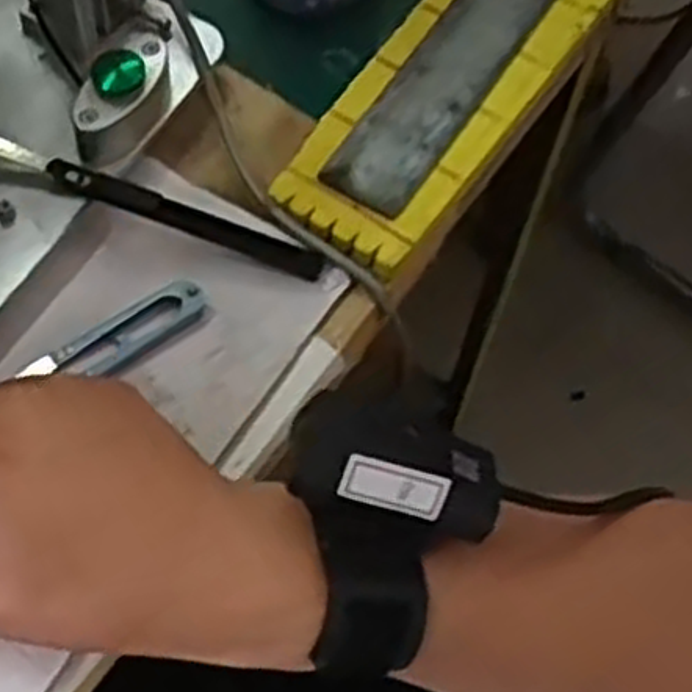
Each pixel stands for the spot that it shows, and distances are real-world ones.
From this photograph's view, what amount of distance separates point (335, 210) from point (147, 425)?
0.152 meters

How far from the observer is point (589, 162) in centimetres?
120.0

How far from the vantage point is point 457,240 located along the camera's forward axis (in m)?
1.177

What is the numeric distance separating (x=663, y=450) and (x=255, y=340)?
750 millimetres

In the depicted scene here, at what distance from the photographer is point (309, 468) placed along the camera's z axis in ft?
1.180

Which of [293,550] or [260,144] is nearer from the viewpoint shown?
[293,550]

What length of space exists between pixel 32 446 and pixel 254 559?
0.082 m

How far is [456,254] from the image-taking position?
118.4cm

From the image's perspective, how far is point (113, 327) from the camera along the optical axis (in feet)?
1.526

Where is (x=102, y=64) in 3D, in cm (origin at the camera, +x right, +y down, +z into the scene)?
(-10.7, -12.2, 47.8)

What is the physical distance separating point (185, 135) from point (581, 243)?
2.527 ft

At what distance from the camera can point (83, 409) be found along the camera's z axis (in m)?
0.373

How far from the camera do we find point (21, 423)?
1.174 feet

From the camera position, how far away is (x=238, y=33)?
549mm

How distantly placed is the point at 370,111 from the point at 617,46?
0.882m

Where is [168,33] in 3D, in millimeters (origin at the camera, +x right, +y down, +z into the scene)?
(-85, -147, 521)

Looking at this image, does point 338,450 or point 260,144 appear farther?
point 260,144

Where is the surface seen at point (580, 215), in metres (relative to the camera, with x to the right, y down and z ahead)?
(0.237, -0.134, 1.211)

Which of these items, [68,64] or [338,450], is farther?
[68,64]

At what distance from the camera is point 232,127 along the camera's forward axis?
1.700 feet

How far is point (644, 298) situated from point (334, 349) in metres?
0.833
